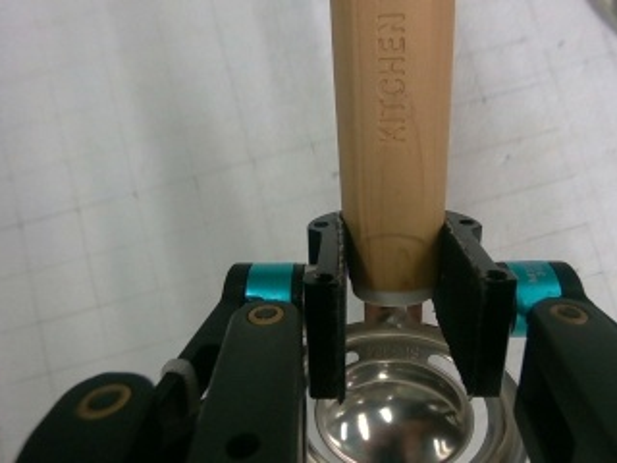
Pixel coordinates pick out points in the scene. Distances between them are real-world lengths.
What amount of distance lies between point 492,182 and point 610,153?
4.8cm

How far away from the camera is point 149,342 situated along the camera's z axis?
163mm

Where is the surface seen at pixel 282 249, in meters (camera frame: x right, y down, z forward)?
(-0.010, 0.007, 0.161)

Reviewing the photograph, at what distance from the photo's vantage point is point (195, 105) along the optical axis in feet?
0.559

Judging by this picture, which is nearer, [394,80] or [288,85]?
[394,80]

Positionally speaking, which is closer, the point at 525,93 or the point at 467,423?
the point at 467,423

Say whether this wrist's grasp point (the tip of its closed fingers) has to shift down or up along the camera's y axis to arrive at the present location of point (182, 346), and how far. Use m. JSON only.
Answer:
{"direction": "down", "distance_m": 0.035}

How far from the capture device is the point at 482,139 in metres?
0.158

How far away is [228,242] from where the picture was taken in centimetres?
16.4

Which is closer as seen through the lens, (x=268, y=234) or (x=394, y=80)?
(x=394, y=80)

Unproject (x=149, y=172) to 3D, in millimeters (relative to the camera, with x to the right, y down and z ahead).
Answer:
(-62, -23, 170)

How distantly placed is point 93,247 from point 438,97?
5.70 inches

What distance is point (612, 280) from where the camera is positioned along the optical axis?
0.149 meters

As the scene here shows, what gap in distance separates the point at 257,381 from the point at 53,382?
14.7 cm

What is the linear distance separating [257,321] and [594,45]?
17.6cm

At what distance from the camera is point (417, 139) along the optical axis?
0.078 metres

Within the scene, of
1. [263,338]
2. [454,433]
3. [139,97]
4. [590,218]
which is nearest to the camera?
[263,338]

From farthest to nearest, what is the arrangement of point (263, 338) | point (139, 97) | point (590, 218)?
point (139, 97) → point (590, 218) → point (263, 338)

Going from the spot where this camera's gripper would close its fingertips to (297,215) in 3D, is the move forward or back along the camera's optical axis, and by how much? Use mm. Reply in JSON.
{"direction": "forward", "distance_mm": 51}

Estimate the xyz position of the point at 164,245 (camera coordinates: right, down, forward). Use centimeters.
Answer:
(-5.5, 0.6, 16.7)

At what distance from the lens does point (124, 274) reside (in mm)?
167

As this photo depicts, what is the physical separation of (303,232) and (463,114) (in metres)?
0.078

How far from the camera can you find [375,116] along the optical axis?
0.079 meters

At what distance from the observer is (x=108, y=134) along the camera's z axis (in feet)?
0.570

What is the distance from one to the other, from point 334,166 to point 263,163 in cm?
2.8

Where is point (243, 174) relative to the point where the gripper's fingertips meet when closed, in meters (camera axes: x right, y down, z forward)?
(-0.044, -0.031, 0.055)

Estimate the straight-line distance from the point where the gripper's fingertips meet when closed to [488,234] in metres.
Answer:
0.067
